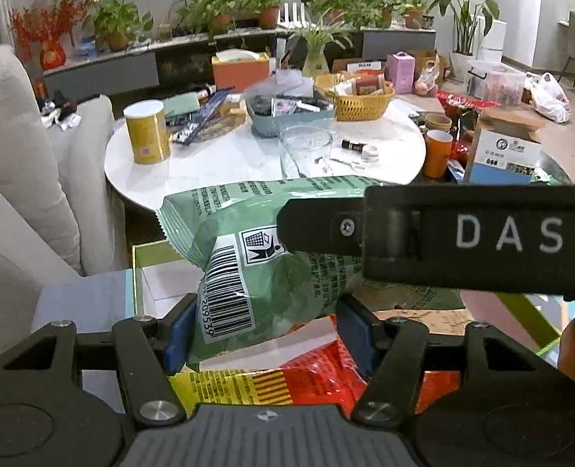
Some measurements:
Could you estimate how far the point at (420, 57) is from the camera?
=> ~230.7 centimeters
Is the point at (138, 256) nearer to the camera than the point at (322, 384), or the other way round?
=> the point at (322, 384)
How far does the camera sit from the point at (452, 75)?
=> ~266.1 centimeters
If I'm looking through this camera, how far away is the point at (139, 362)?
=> ~7.7 centimeters
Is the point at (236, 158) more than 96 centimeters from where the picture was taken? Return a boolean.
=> false
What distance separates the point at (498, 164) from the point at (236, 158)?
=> ~54.1 centimeters
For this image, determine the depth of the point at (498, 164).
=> ~65.8 centimeters
